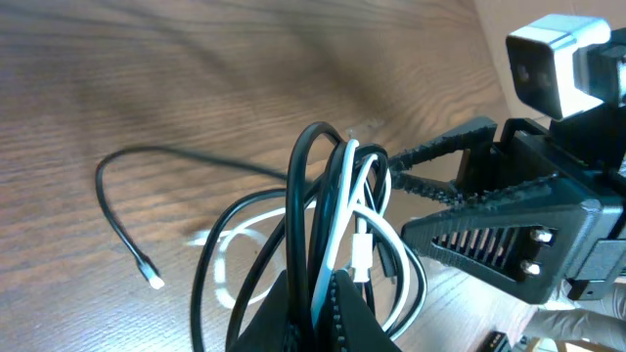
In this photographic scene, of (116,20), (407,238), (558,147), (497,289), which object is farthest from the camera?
(497,289)

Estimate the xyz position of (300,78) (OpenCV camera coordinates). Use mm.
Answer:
(-19, -130, 422)

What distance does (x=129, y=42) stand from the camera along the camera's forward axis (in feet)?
1.010

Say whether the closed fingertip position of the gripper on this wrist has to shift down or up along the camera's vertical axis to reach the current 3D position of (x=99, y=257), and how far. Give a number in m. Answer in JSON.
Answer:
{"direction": "down", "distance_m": 0.035}

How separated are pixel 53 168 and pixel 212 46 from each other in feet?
0.652

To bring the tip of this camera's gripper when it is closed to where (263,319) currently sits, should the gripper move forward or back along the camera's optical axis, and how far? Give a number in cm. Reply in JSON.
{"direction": "back", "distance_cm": 3.0}

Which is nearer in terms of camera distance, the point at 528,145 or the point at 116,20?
the point at 528,145

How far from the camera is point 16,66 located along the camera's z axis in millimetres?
256

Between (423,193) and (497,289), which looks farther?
(497,289)

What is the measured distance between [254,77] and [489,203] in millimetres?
308

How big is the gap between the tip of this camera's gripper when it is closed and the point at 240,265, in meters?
0.260

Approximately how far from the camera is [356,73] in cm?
48.5

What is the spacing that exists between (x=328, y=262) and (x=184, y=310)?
0.864ft

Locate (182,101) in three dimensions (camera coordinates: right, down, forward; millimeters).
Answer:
(-138, -78, 328)

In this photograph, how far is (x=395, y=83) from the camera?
53.5 cm

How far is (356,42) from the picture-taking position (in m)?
0.497

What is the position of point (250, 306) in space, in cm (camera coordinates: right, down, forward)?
(-6.8, 13.7, 33.4)

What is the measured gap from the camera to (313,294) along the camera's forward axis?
8.5cm

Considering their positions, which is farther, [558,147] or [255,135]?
[255,135]

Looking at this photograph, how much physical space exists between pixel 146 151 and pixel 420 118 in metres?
0.439

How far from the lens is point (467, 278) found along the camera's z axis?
565 mm

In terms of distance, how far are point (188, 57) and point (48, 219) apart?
0.657 ft

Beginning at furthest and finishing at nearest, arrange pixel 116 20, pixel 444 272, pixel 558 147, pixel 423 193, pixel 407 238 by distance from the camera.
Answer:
pixel 444 272, pixel 116 20, pixel 423 193, pixel 558 147, pixel 407 238

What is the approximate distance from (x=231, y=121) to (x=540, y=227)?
30.1 centimetres

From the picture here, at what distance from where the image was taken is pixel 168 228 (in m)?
0.302

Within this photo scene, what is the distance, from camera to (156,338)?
11.08 inches

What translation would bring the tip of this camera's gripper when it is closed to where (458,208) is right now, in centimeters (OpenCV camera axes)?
(7.1, -1.8, 5.9)
